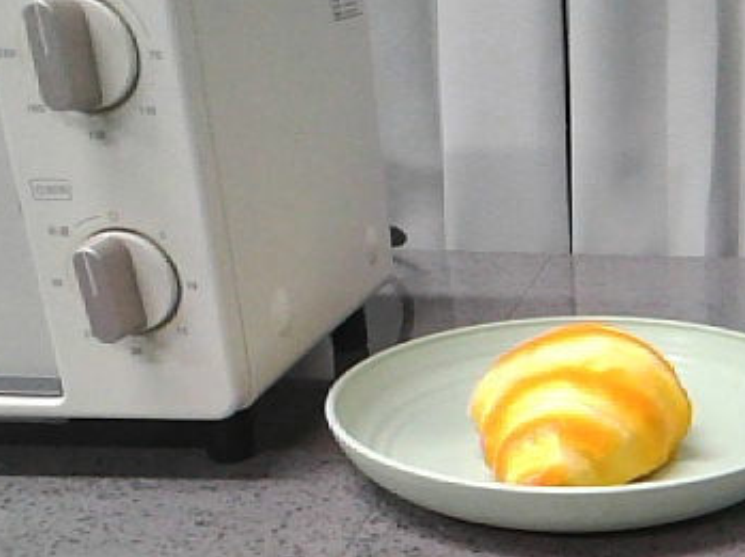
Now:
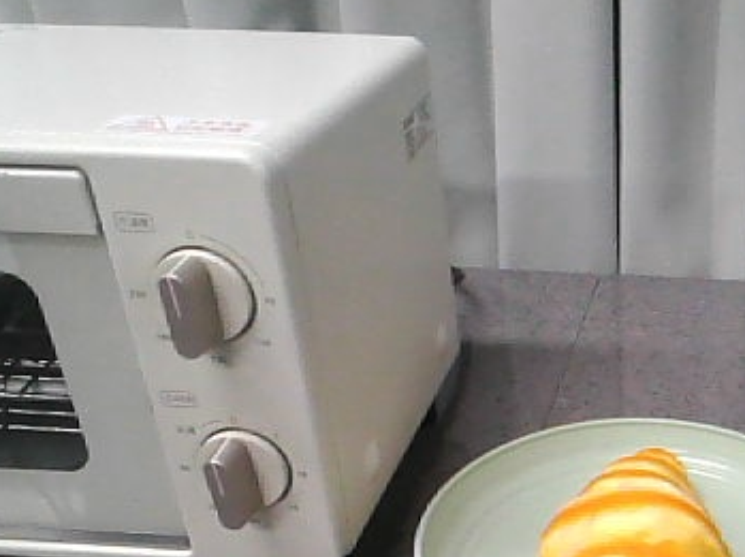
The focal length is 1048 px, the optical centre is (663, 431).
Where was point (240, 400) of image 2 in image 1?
[121, 188]
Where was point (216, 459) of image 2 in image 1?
[88, 248]
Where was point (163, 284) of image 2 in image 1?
[29, 14]
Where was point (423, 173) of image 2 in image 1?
[352, 50]
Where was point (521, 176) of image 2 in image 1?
[469, 148]
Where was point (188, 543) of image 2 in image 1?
[61, 387]
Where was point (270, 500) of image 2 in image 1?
[154, 319]
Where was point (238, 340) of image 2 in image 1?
[118, 108]
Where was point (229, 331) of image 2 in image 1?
[108, 95]
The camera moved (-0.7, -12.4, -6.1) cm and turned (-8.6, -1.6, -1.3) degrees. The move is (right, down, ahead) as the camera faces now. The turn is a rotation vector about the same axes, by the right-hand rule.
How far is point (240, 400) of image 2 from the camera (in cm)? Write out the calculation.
Match in image 1: (121, 188)
Lens distortion: small
With the camera's turn undone = (121, 188) rotated by (8.6, 1.6, 1.3) degrees = (140, 7)
Disparity in y = 7 - 400 = -393 px
Pixels from centre = 7 - 431 = -424 px
Depth = (focal length * move down - pixels from centre * move ahead) / disparity = (1048 * (-12.4) - (-424) * (-6.1)) / (-393) = (-12995.2 - 2586.4) / (-393) = -15581.6 / (-393) = 39.6 cm
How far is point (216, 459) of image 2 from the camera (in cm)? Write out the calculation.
Match in image 1: (88, 248)
Lens distortion: small
With the camera's turn undone = (88, 248) rotated by (8.6, 1.6, 1.3) degrees = (110, 71)
Disparity in y = 71 - 459 = -388 px
Pixels from centre = 71 - 431 = -360 px
Depth = (focal length * move down - pixels from centre * move ahead) / disparity = (1048 * (-12.4) - (-360) * (-6.1)) / (-388) = (-12995.2 - 2196) / (-388) = -15191.2 / (-388) = 39.2 cm
